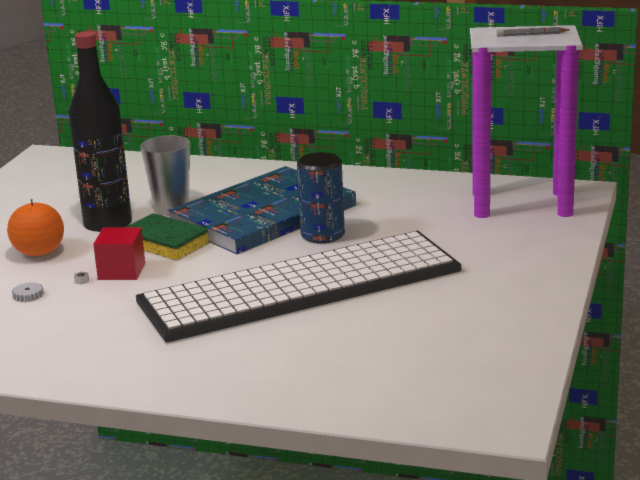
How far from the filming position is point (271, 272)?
6.213ft

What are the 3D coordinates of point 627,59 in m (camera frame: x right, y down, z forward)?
(0.499, -0.293, 2.212)

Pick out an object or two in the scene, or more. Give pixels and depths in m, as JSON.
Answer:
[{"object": "can", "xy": [321, 197], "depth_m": 1.979}, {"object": "sponge", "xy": [170, 236], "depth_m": 2.002}]

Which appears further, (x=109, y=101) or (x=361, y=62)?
(x=361, y=62)

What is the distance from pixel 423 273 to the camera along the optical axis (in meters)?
1.881

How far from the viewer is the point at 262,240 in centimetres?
202.0

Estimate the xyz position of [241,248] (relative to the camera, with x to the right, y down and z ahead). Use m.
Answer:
(-0.115, 0.012, 1.995)

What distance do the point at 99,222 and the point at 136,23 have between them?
1.656 feet

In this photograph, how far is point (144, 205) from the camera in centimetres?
217.8

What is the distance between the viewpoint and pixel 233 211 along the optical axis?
81.83 inches

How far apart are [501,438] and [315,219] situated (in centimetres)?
57.8

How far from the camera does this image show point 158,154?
208.1cm

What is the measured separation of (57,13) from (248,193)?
0.598 m

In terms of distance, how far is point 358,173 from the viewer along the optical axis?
2261 mm

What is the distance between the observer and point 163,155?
208.2 cm

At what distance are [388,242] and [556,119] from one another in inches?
13.63

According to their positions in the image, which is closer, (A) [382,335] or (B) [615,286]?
(A) [382,335]

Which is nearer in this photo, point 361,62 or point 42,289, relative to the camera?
point 42,289
